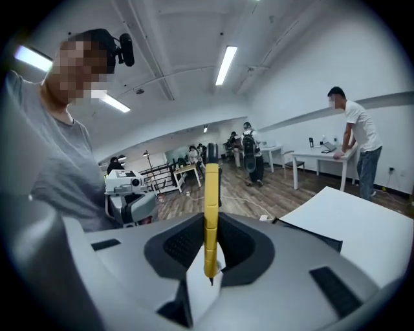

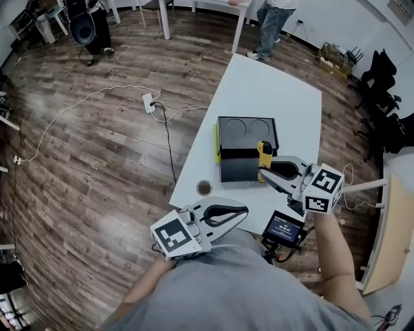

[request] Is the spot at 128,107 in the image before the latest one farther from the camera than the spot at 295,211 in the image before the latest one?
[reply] yes
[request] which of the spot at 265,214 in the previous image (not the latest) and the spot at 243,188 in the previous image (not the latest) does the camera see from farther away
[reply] spot at 243,188 in the previous image (not the latest)
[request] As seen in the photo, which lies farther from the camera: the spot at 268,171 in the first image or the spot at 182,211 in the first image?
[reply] spot at 268,171 in the first image
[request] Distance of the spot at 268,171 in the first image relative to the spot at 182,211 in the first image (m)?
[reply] 2.59
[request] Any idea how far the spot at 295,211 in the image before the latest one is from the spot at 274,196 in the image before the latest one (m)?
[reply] 1.48
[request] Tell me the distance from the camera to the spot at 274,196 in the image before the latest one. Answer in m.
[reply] 1.57
